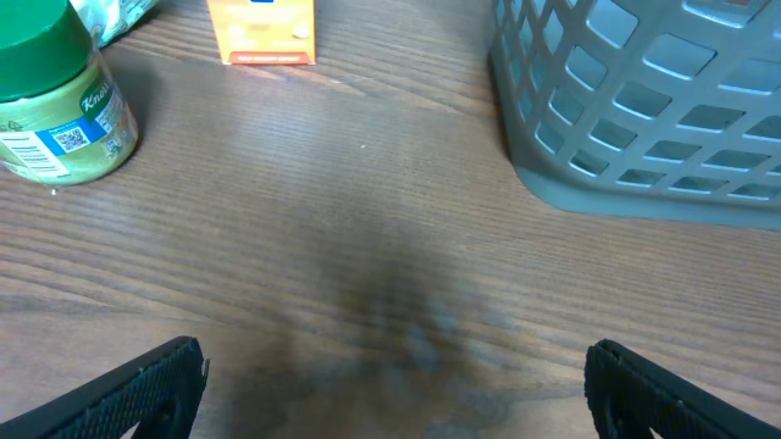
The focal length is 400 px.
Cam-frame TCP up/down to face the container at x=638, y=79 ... up
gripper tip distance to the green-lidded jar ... 7.9 inches
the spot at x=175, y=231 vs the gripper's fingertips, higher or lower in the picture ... higher
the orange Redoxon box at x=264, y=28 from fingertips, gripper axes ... left 3.5 inches; up 2.8 inches; forward 9.0 inches
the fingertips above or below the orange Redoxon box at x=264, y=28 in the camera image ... below
